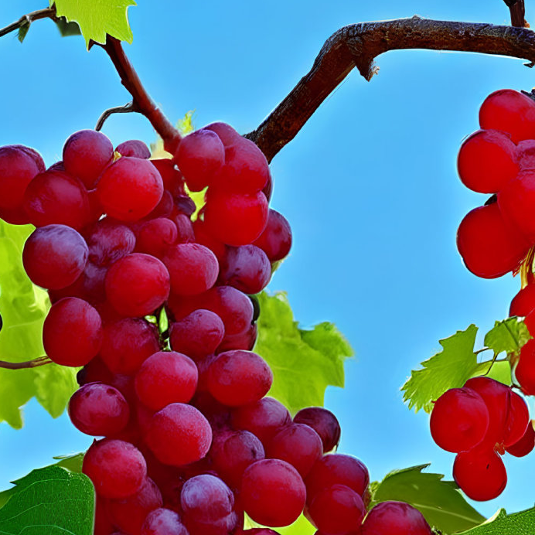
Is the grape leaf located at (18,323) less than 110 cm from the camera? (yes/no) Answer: Yes
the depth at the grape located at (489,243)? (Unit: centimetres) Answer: 40.1
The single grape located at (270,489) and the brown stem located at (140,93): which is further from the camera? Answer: brown stem
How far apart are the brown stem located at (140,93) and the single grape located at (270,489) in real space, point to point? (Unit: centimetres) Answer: 14.2
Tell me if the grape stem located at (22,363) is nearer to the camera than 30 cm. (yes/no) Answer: No
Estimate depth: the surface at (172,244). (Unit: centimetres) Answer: 41.9
